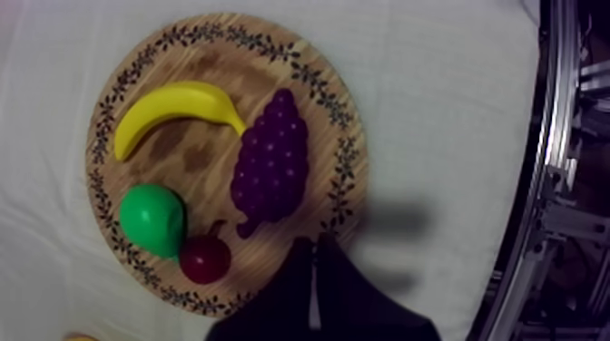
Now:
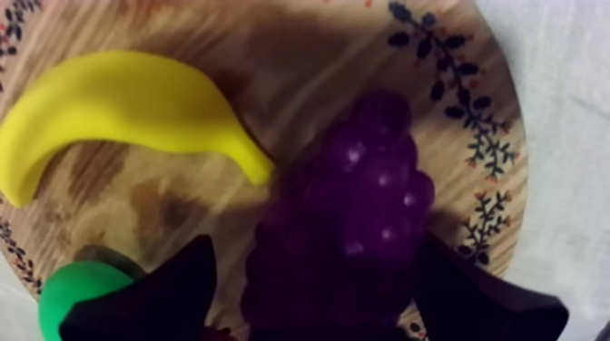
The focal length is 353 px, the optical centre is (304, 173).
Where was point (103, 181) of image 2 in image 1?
[170, 147]
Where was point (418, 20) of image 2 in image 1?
[302, 67]
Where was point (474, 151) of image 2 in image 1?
[331, 118]
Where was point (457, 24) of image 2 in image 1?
[317, 66]
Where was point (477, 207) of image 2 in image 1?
[339, 145]
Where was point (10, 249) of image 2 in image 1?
[97, 195]
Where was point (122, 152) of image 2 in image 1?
[184, 131]
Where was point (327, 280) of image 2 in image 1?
[259, 151]
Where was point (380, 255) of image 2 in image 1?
[278, 139]
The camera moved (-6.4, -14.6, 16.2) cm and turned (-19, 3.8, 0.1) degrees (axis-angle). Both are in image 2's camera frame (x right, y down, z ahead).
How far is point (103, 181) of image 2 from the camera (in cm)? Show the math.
In image 1: (170, 147)
Lens distortion: too large to triangulate
Estimated depth: about 16.0 cm
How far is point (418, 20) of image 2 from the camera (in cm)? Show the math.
In image 1: (302, 67)
Lens distortion: too large to triangulate
Estimated depth: about 11.4 cm
